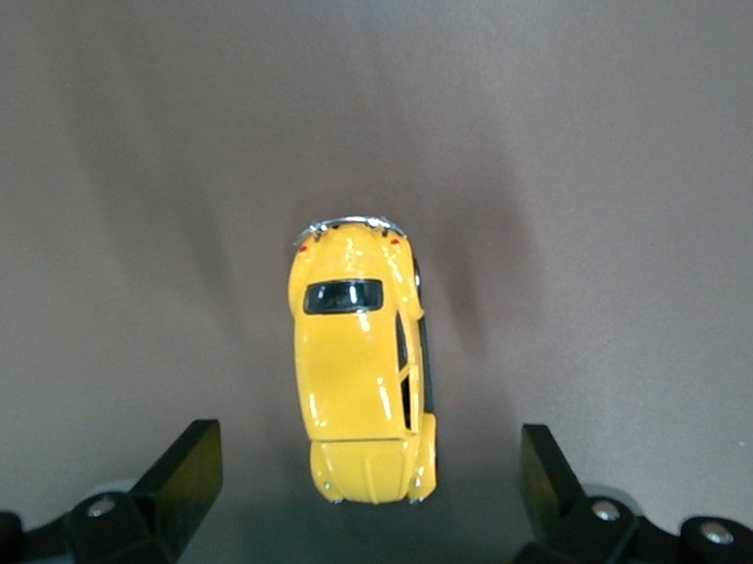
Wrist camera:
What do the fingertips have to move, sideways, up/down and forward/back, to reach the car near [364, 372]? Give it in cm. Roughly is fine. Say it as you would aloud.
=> Left by zero centimetres, up by two centimetres, forward by zero centimetres.
